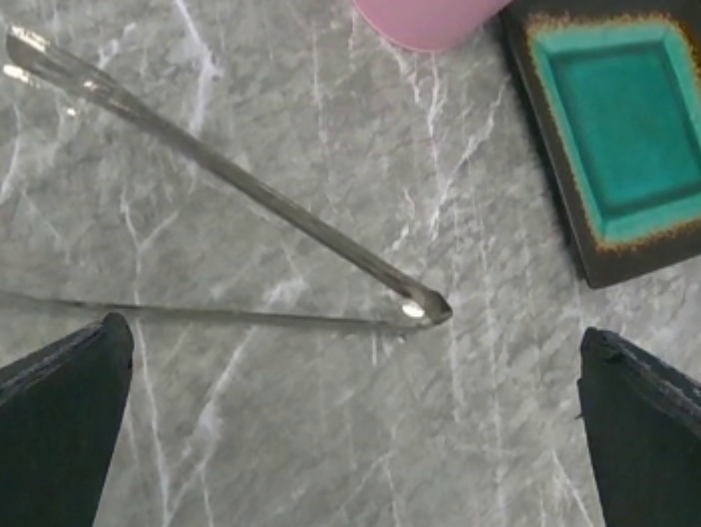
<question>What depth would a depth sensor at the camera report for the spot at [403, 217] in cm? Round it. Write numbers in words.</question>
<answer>forty-eight centimetres</answer>
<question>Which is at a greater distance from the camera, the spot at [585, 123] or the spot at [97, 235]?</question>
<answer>the spot at [585, 123]</answer>
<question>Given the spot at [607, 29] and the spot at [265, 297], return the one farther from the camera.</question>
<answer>the spot at [607, 29]</answer>
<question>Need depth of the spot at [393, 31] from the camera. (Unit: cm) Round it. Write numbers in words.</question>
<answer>forty-nine centimetres</answer>
